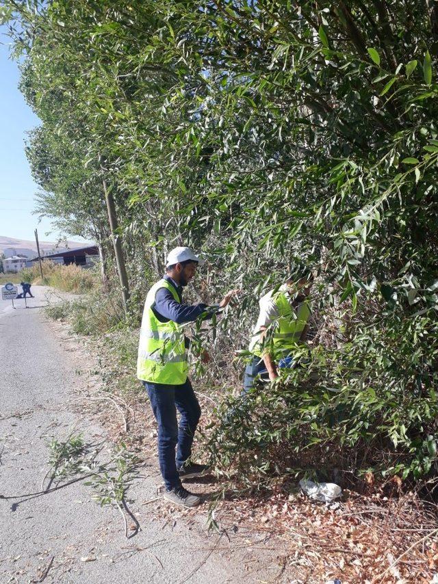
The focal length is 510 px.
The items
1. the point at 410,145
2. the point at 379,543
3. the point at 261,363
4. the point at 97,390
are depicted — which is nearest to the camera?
the point at 410,145

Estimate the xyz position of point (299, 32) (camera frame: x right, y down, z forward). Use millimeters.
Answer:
(495, -1597, 3115)

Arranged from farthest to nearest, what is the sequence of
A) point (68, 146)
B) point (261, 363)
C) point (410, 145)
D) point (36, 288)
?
point (36, 288), point (68, 146), point (261, 363), point (410, 145)

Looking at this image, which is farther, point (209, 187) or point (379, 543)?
point (209, 187)

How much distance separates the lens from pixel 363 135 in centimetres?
314

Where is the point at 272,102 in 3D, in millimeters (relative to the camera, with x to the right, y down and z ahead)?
(338, -1212, 3232)

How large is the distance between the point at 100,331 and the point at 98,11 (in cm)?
903

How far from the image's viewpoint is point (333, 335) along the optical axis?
4031mm

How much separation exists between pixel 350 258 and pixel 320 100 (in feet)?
3.70

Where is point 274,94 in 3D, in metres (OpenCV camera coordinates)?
(0.35, -1.26, 3.21)

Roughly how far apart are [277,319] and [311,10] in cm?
191

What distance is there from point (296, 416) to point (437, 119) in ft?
7.65

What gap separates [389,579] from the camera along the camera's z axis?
3121mm

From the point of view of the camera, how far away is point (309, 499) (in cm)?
404

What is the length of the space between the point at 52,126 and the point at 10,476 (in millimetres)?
10716

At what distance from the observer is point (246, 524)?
3.87 metres

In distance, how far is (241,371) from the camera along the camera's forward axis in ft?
19.9

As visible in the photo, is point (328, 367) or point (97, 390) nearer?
point (328, 367)

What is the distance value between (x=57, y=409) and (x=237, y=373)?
270cm

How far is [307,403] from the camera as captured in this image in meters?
3.81

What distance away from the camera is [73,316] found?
1441cm

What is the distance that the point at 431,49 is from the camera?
305 cm

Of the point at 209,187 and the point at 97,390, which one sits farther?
the point at 97,390
